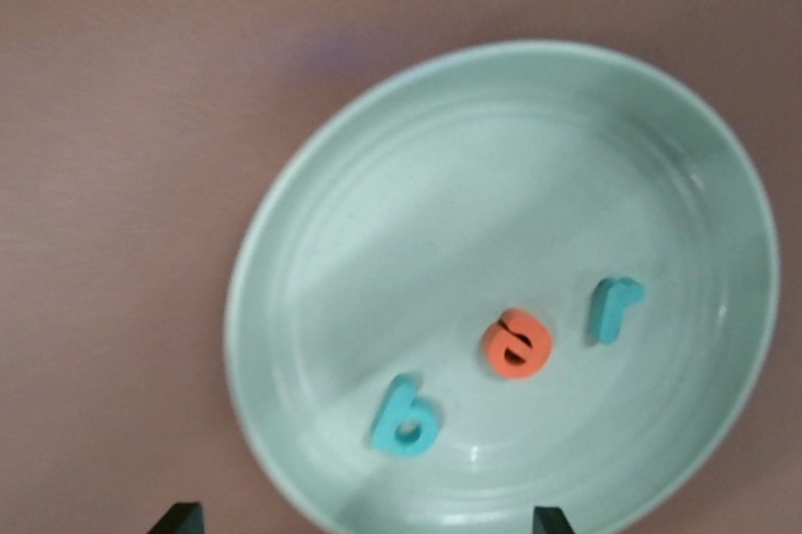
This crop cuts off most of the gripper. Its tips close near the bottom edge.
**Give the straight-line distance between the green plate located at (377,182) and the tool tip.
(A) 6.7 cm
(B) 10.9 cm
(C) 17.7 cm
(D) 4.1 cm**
B

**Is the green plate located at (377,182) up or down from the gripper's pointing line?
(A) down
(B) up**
B

